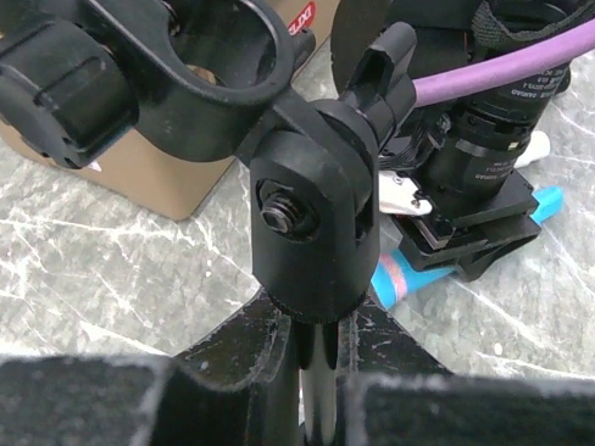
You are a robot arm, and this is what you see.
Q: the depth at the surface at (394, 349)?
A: The depth is 3.3 in.
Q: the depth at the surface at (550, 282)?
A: The depth is 15.5 in.
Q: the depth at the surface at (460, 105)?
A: The depth is 10.6 in.
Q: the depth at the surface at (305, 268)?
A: The depth is 3.5 in.
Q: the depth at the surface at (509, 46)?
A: The depth is 8.6 in.
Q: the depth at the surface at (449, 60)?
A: The depth is 8.9 in.
